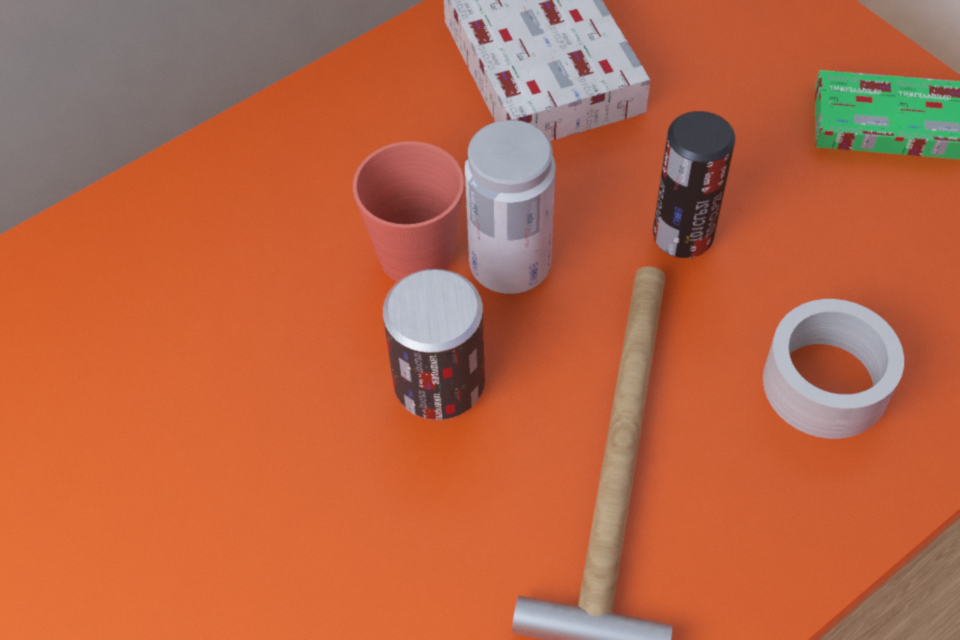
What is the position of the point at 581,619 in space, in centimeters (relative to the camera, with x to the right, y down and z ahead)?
(7.1, 21.0, 89.4)

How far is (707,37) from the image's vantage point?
1.24 metres

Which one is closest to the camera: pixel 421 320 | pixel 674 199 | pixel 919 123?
pixel 421 320

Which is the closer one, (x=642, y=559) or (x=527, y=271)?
(x=642, y=559)

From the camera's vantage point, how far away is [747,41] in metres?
1.24

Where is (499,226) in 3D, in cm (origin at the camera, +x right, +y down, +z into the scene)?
(1.5, -7.3, 99.8)

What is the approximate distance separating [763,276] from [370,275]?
335mm

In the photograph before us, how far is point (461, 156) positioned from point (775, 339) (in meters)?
0.34

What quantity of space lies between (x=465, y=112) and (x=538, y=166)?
250mm

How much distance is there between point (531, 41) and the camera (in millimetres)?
1181

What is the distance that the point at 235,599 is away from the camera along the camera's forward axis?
93.6cm

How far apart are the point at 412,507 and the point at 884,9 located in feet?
2.95

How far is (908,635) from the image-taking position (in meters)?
1.82

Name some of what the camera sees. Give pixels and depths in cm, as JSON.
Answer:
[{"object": "can", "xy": [692, 183], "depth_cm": 101.0}]

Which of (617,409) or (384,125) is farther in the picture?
(384,125)

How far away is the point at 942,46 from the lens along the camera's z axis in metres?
1.46

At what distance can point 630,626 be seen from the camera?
891 mm

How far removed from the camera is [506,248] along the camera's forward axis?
102.1 cm
